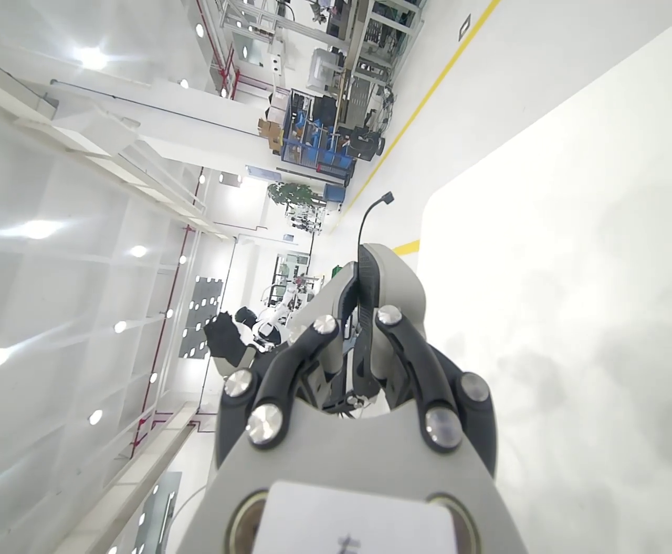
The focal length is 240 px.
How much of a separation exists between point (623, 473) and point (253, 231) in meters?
7.634

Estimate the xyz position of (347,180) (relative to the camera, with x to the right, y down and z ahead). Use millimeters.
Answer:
(-190, -1786, 5301)

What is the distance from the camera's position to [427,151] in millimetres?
2041

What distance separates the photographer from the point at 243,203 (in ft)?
22.806

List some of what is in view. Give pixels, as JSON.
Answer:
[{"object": "black zip tie", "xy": [362, 225]}]

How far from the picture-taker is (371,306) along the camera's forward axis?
0.108m

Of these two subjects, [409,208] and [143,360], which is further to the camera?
[143,360]

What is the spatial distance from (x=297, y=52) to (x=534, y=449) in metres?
5.921

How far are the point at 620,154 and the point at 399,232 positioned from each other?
2.087 m

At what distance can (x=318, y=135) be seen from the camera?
4.409 meters

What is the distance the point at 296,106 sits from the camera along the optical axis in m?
4.284

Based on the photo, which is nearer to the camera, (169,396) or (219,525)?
(219,525)

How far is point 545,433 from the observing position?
22.9cm

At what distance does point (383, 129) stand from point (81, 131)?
4.365 m

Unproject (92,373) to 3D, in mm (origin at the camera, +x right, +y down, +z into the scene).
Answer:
(-4903, 2132, 4335)

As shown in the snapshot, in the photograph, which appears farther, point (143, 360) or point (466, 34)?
point (143, 360)

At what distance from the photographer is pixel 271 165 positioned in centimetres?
464.8

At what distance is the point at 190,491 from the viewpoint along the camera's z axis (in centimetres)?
527.6
